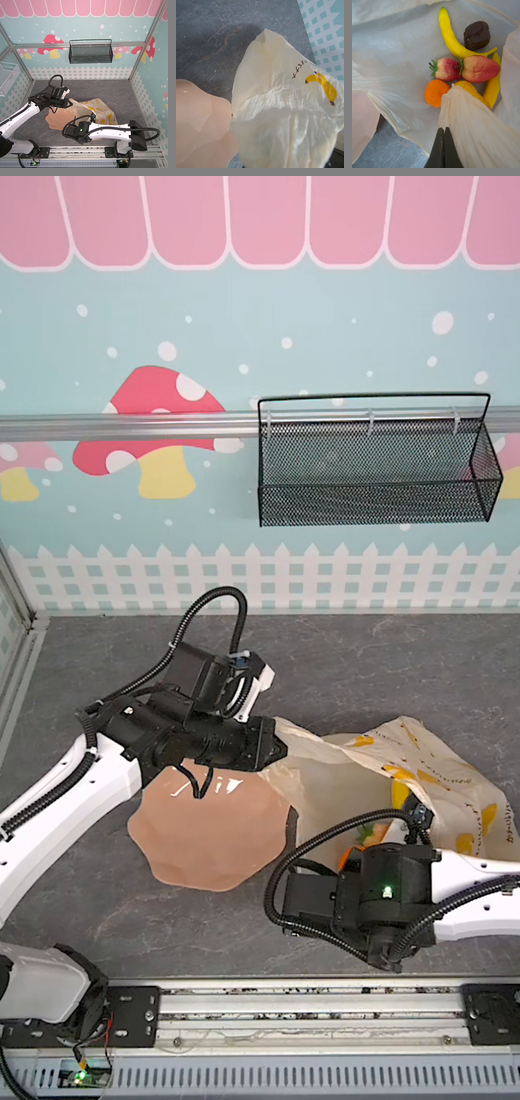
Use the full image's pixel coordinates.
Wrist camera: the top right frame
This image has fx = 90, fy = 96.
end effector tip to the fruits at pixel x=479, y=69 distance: 13.5 cm
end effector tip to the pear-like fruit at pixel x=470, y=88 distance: 12.0 cm
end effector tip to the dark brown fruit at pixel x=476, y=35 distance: 19.1 cm
